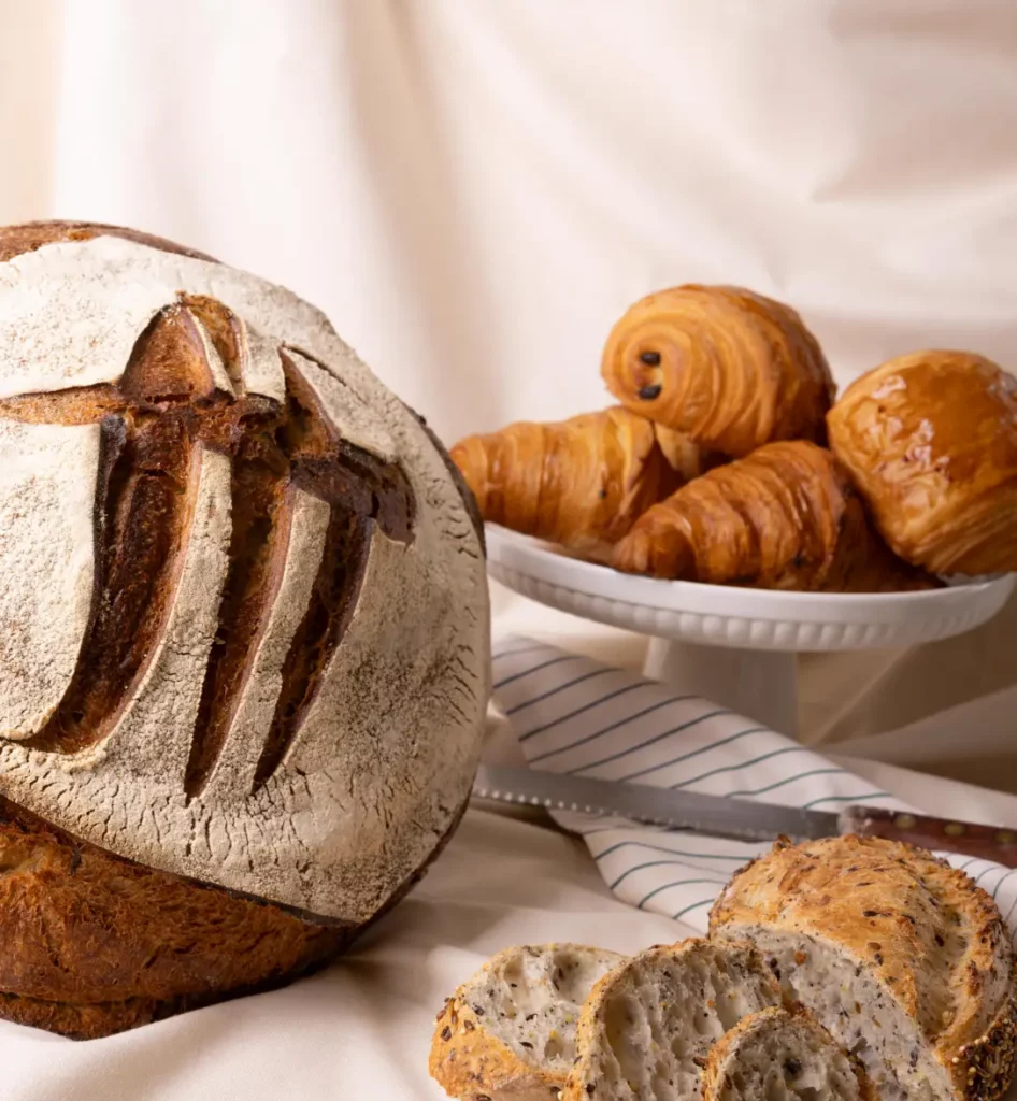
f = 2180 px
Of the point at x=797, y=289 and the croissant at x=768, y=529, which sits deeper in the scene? The point at x=797, y=289, by depth.
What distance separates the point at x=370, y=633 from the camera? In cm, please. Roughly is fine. Around 78 cm.
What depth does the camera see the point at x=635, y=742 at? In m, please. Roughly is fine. It's 0.98 m away.
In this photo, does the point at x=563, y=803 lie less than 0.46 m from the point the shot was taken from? no
